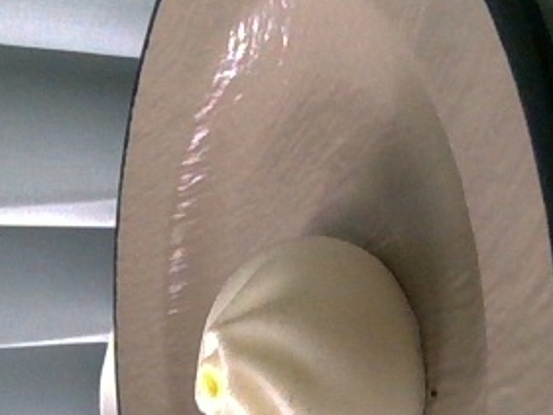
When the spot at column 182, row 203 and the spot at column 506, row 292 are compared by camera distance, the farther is the spot at column 182, row 203.
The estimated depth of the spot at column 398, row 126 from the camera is 16.4 cm.
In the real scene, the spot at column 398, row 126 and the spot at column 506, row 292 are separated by 7.0 cm, point to point.
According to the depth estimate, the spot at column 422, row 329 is 16.0 cm from the camera.
